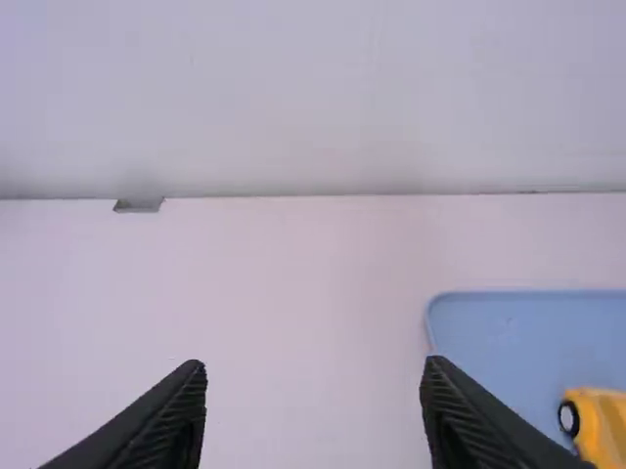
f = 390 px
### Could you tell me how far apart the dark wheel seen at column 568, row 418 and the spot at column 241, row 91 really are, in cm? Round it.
~48cm

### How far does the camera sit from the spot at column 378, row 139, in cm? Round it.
~52cm

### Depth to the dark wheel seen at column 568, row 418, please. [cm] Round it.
~33cm

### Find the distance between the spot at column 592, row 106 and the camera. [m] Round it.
~0.48m

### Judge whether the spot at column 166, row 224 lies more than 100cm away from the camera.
No

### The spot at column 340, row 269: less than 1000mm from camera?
Yes

